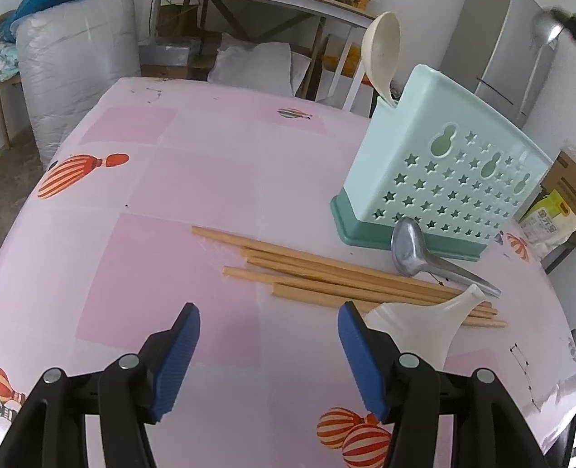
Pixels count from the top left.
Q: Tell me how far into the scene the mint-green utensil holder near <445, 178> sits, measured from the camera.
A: I'd estimate 17.7 centimeters.
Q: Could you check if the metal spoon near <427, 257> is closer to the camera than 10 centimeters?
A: No
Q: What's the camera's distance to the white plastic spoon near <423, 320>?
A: The camera is 17.0 centimeters from the white plastic spoon near <423, 320>.
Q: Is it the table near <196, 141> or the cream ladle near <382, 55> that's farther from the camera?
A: The table is the more distant one.
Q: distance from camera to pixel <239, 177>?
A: Looks like 23.4 centimeters.
